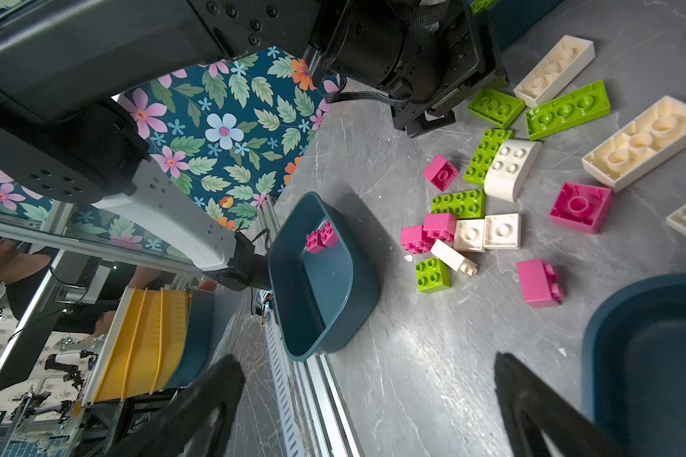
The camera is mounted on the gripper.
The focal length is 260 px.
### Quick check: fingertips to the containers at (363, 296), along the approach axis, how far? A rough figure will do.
Close to 0.19 meters.

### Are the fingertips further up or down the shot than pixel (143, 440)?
In the shot, the fingertips appear further up.

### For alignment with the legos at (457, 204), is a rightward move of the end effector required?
Yes.

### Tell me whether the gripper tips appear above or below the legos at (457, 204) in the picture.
In the picture, the gripper tips are below the legos at (457, 204).

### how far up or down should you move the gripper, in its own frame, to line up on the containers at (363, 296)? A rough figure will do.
Move the gripper 0.14 meters down.

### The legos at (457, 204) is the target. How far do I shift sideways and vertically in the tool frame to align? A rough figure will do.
The gripper should go 0.11 meters right and 0.03 meters down.

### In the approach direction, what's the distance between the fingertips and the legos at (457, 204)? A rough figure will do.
0.22 meters ahead.

